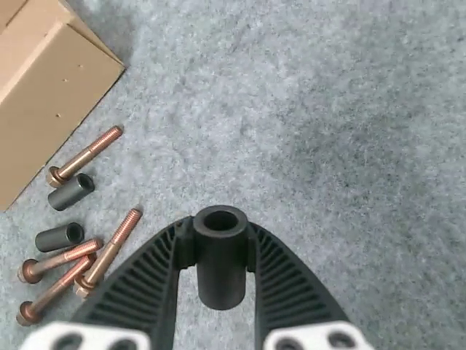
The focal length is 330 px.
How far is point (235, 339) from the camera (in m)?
0.212
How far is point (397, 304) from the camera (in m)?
0.186
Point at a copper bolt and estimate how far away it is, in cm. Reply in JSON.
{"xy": [57, 175], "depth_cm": 27.9}
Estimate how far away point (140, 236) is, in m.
0.253
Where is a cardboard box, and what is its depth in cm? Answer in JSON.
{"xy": [57, 68], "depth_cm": 24.9}
